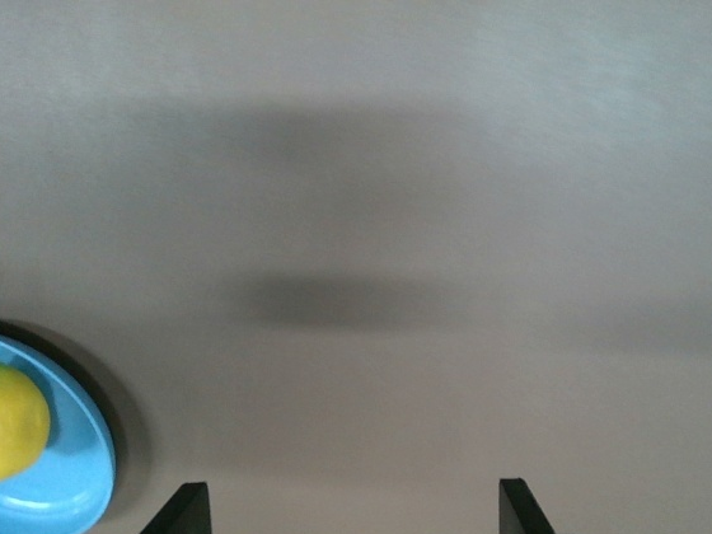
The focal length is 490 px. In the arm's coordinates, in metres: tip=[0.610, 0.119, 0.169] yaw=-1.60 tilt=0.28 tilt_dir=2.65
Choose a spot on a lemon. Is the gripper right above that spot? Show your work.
Lemon: at (13, 410)
Going straight down, the gripper lands at: (401, 307)
Offset right in the picture ≈ -0.266 m
Offset up in the picture ≈ -0.071 m
Picture right, in the arm's axes = (cos(yaw), sin(yaw)) = (cos(-1.60), sin(-1.60)) = (-0.029, -1.000)
Picture up, in the arm's axes = (-sin(yaw), cos(yaw)) = (1.000, -0.029)
Move = offset right · picture right + offset up · picture up = -0.266 · (-0.029, -1.000) + (-0.071) · (1.000, -0.029) = (-0.063, 0.268) m
New position = tip + move = (0.610, 0.119) + (-0.063, 0.268) = (0.547, 0.387) m
Distance to move = √((-0.063)² + 0.268²) = 0.275 m
Lined up (within 0.02 m)? 0.275 ≥ 0.02, so no
